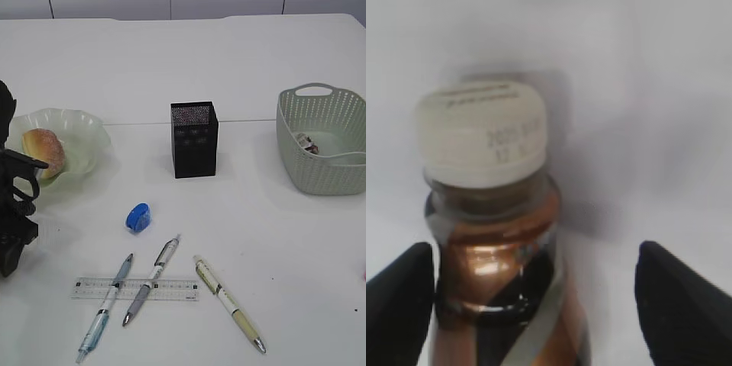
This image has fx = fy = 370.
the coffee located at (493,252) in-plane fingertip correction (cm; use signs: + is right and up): [-1.1, +1.8]
